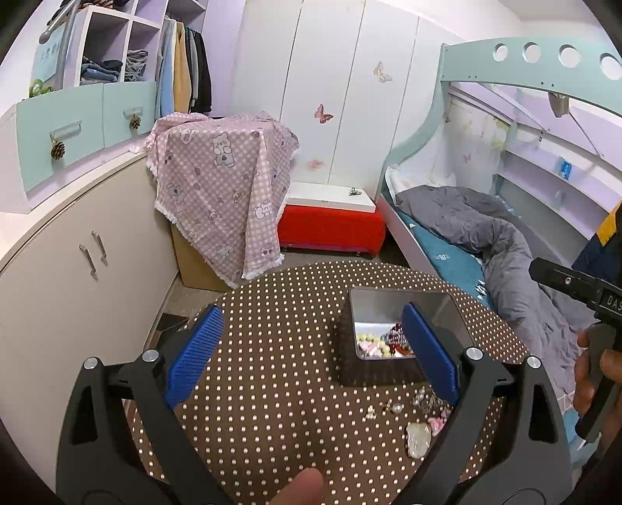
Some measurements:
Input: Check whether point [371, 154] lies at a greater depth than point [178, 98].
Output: yes
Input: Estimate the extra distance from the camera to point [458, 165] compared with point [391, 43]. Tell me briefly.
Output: Close to 0.49 m.
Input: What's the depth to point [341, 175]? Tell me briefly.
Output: It's about 1.65 m away.
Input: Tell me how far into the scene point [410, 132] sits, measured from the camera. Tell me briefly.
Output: Around 1.49 m.
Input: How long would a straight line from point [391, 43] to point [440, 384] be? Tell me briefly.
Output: Best guess: 1.80 m.
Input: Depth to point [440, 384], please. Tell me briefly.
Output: Around 0.06 m.
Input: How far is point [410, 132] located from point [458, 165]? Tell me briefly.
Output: Looks like 0.52 m.
